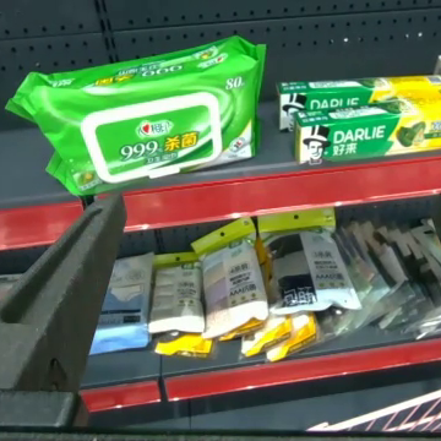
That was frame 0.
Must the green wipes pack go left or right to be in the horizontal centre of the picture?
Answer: Right
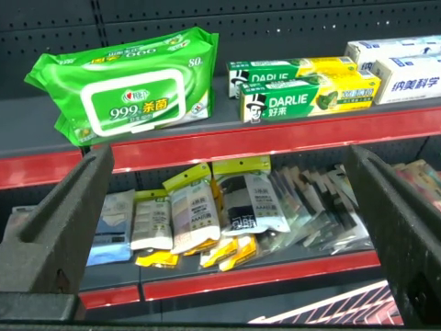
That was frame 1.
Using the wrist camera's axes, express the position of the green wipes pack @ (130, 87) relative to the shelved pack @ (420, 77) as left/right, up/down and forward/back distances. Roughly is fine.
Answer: Left by 15 inches, down by 1 inch, back by 3 inches
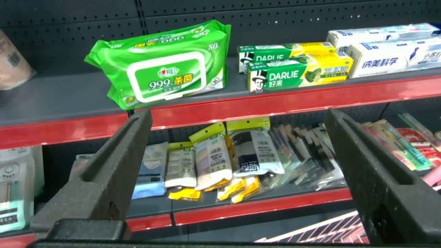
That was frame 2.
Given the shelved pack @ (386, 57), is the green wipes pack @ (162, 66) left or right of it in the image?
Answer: Left
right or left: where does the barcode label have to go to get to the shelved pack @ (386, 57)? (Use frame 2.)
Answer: Right
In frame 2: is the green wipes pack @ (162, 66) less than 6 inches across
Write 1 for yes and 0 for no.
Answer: 1
